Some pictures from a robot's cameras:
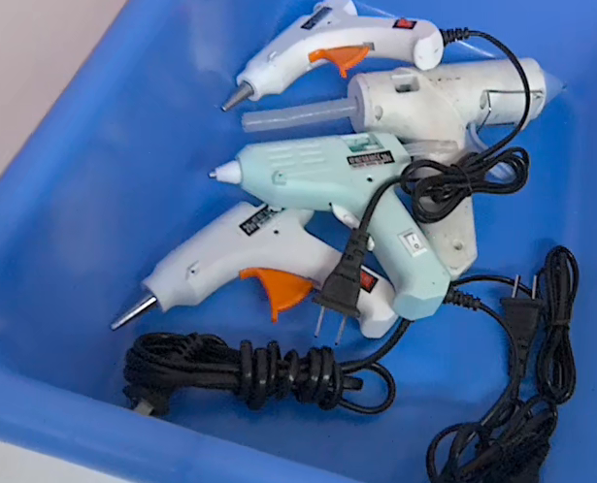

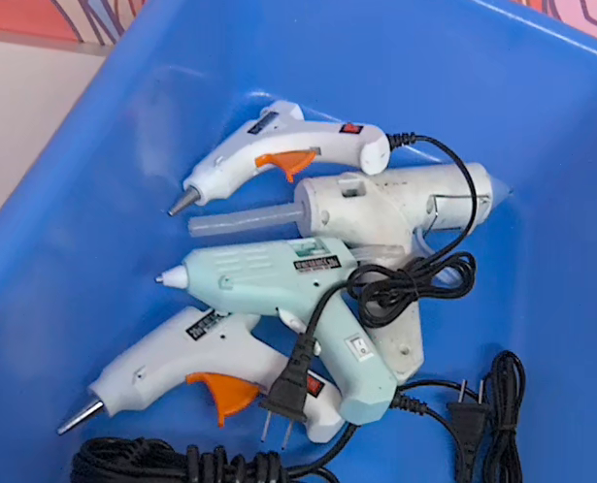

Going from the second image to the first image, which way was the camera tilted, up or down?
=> down
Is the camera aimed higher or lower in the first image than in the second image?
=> lower
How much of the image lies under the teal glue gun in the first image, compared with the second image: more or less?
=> more
